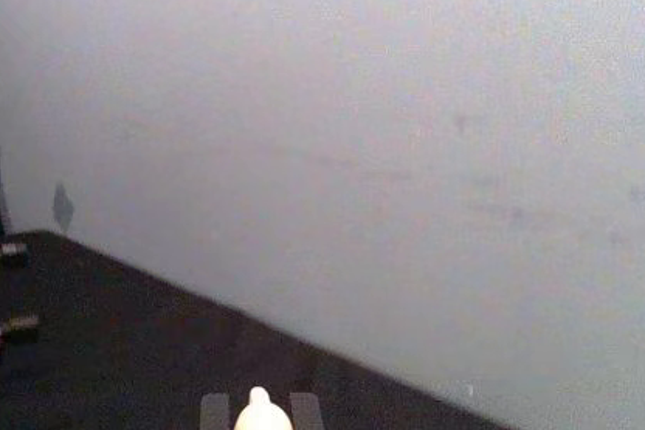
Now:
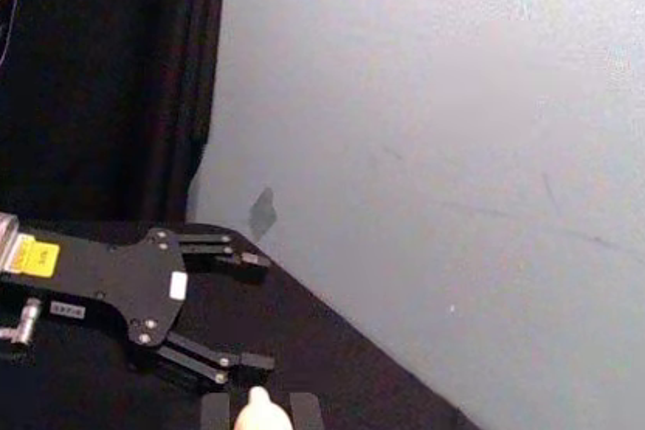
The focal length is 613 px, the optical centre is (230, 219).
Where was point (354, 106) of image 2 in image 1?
[100, 92]
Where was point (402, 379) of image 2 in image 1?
[196, 305]
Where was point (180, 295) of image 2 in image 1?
out of view
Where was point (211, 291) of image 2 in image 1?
[28, 286]
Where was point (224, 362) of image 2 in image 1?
out of view
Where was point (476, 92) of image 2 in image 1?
[178, 60]
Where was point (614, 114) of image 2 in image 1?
[263, 57]
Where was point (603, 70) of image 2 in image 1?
[247, 25]
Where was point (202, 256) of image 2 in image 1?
out of view
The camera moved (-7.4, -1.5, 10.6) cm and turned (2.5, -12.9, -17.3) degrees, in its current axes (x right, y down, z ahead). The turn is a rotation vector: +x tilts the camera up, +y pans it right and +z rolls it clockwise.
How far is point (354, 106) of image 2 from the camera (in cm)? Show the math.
Match in image 1: (100, 92)
Lens distortion: small
Without the rotation = (100, 92) rotated by (-2.5, 12.9, 17.3) degrees = (277, 109)
Disparity in x = 277 - 354 = -77 px
Pixels from centre = 277 - 230 = 47 px
Depth = (focal length * move right - pixels from centre * move ahead) / disparity = (613 * (-7.4) - 47 * 10.6) / (-77) = (-4536.2 - 498.2) / (-77) = -5034.4 / (-77) = 65.4 cm
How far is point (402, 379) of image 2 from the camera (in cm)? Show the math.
Match in image 1: (196, 305)
Lens distortion: small
Without the rotation = (196, 305) rotated by (-2.5, 12.9, 17.3) degrees = (304, 340)
Disparity in x = 304 - 402 = -98 px
Pixels from centre = 304 - 230 = 74 px
Depth = (focal length * move right - pixels from centre * move ahead) / disparity = (613 * (-7.4) - 74 * 10.6) / (-98) = (-4536.2 - 784.4) / (-98) = -5320.6 / (-98) = 54.3 cm
